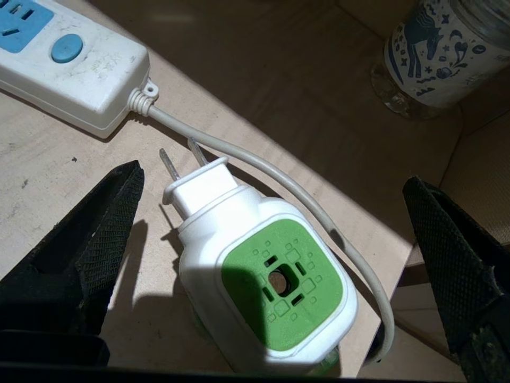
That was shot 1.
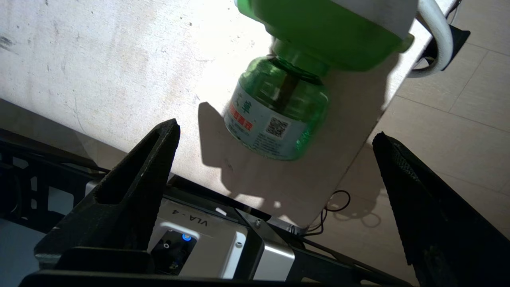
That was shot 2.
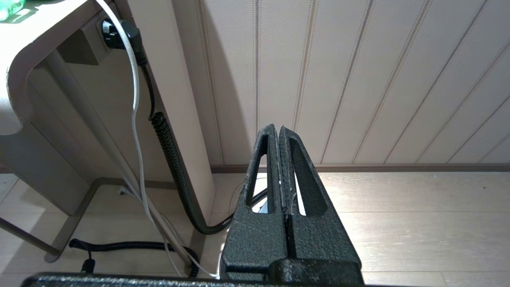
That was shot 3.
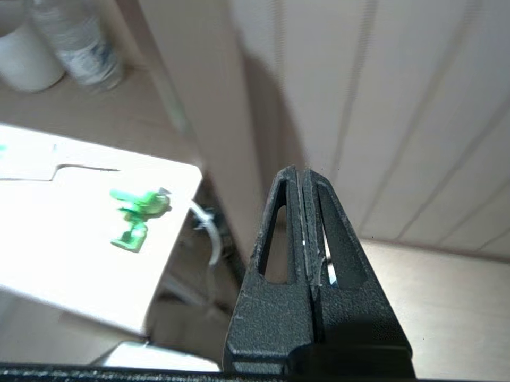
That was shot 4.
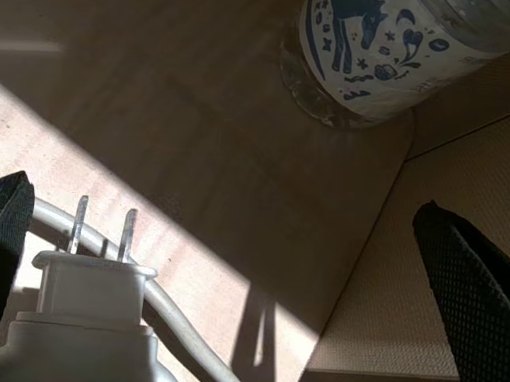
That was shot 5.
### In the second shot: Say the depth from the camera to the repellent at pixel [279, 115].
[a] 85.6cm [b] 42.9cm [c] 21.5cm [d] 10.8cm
d

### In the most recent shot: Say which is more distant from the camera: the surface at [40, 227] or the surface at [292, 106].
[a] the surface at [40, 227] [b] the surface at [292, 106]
b

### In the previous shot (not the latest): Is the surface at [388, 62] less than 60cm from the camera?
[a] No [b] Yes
b

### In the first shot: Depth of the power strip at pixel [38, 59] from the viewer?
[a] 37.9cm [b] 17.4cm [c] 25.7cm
b

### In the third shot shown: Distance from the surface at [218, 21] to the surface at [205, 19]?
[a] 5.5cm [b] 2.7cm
b

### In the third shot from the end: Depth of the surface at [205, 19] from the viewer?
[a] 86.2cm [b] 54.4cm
b

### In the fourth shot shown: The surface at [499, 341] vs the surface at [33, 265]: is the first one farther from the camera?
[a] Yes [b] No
a

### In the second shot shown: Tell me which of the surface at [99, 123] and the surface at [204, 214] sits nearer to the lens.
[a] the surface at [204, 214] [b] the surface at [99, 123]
b

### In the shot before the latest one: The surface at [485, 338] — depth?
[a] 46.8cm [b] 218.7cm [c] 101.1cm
c

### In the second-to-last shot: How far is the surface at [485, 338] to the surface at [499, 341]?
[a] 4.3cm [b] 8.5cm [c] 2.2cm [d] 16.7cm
a

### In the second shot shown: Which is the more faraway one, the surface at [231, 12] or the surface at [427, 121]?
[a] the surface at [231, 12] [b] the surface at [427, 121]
b

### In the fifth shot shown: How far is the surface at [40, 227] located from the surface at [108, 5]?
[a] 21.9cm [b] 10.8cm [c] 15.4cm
b

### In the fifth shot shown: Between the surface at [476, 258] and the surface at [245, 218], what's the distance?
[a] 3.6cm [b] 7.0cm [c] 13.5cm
c

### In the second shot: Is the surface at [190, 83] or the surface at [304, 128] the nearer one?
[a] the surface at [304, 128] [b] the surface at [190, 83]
a

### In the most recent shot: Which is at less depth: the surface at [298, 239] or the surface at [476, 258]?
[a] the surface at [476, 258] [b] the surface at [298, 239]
a

